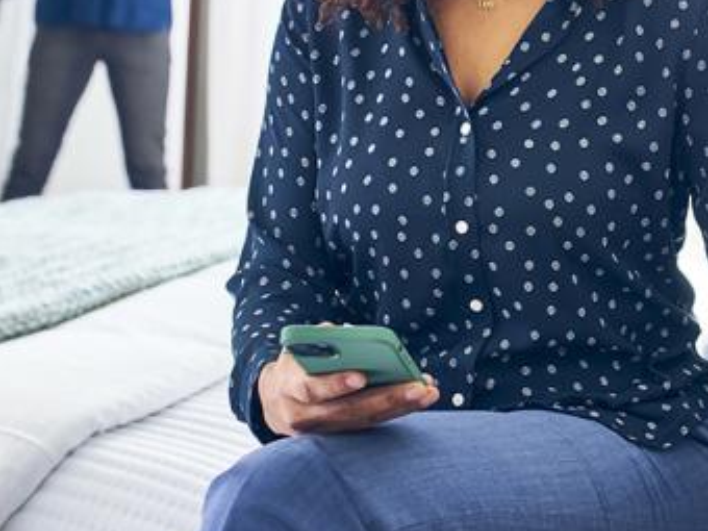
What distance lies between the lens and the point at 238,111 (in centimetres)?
469

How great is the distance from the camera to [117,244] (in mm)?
2599

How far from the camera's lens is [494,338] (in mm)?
1482

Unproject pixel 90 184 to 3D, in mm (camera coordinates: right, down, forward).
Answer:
(-647, -200, 4397)

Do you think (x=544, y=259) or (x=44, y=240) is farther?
(x=44, y=240)

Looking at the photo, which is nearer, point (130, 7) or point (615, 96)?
point (615, 96)

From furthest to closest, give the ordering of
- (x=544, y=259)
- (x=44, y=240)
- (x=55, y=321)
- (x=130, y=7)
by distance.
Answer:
(x=130, y=7)
(x=44, y=240)
(x=55, y=321)
(x=544, y=259)

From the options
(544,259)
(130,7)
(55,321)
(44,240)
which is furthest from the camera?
(130,7)

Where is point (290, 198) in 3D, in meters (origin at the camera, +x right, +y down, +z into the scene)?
(-0.06, -0.06, 1.61)

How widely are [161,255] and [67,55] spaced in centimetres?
190

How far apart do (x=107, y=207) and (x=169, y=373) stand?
3.97 ft

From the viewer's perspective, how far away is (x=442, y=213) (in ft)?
4.89

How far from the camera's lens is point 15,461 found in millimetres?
1627

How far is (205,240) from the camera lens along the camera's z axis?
8.91ft

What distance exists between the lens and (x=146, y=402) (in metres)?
1.80

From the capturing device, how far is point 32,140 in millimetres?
4272

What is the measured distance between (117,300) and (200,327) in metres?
0.20

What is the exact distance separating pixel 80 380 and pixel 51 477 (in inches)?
6.4

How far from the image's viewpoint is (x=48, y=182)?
170 inches

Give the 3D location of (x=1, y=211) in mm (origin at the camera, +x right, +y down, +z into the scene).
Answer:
(-585, -90, 2973)

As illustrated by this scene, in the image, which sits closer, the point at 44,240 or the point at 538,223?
the point at 538,223

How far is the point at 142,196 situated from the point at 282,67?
162cm

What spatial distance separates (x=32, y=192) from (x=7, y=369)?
2515 mm
